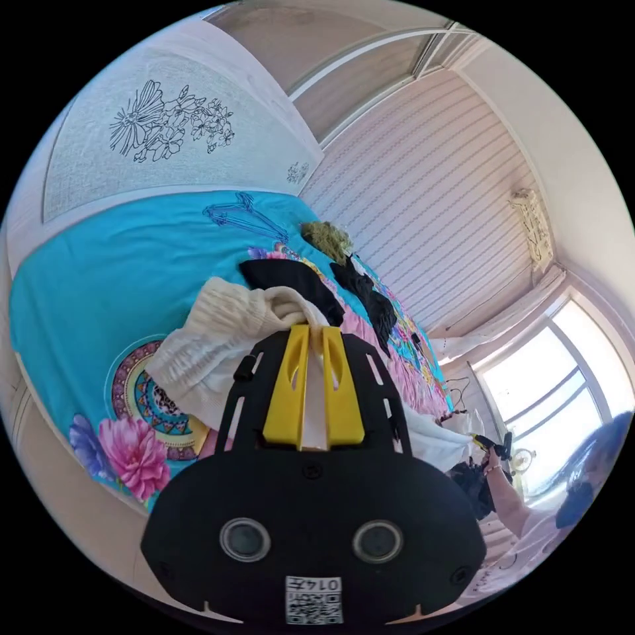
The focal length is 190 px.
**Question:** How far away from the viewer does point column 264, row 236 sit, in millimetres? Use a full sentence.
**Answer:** The camera is separated from point column 264, row 236 by 662 millimetres.

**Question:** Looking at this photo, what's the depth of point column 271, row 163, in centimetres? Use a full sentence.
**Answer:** Relative to the camera, point column 271, row 163 sits at a depth of 68.9 centimetres.

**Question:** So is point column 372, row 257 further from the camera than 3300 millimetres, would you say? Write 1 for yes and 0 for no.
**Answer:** 0

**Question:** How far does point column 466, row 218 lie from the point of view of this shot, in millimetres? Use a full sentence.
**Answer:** The camera is separated from point column 466, row 218 by 1293 millimetres.

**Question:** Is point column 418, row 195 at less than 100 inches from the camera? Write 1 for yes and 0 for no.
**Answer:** 1

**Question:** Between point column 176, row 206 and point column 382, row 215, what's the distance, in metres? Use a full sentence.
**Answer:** The actual distance between point column 176, row 206 and point column 382, row 215 is close to 1.631 metres.

